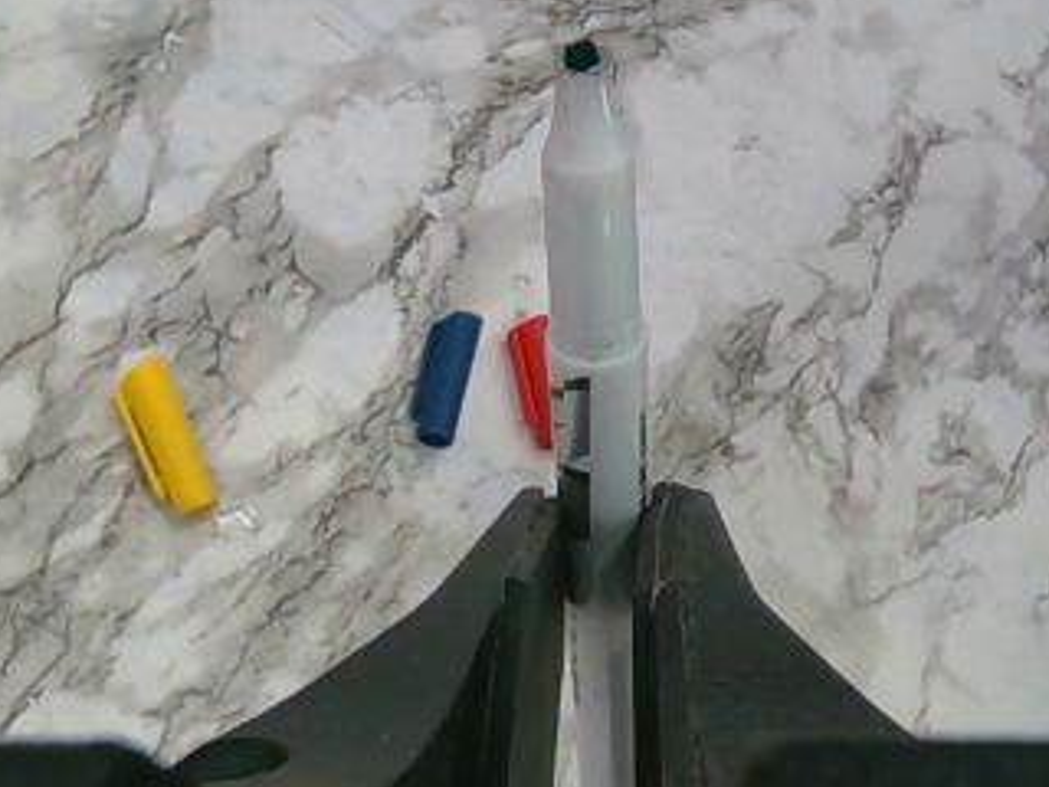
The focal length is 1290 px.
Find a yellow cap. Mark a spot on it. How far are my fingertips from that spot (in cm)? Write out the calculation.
Where the fingertips would meet: at (605, 518), depth: about 14.9 cm
Yellow cap: at (165, 437), depth: about 32.5 cm
Ahead = object depth - fingertip depth = 32.5 - 14.9 = 17.6 cm
Right of the fingertips: about -12.0 cm
Down from the fingertips: about 0.2 cm
Total distance = sqrt(ahead^2 + right^2 + down^2) = sqrt(17.6^2 + (-12.0)^2 + 0.2^2) = 21.3 cm
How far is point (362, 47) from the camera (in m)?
0.419
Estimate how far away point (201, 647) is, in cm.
31.8
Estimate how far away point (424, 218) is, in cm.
40.3
